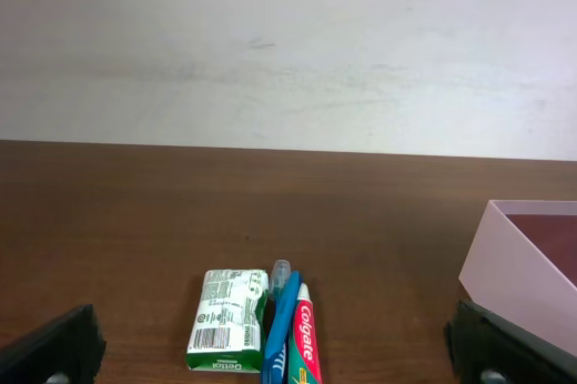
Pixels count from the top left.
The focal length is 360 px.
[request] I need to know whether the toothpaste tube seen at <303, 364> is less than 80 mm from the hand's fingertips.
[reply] No.
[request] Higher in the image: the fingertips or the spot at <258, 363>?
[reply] The fingertips.
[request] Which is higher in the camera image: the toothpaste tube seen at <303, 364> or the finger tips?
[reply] The finger tips.
